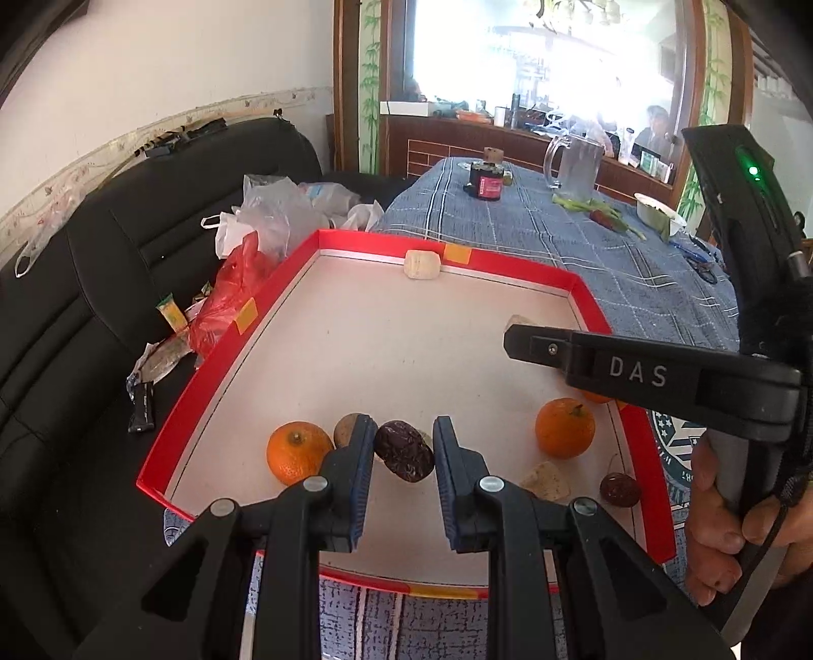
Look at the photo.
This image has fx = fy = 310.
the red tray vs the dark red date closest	The dark red date
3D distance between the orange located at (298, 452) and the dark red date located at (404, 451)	4 centimetres
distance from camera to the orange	12 centimetres
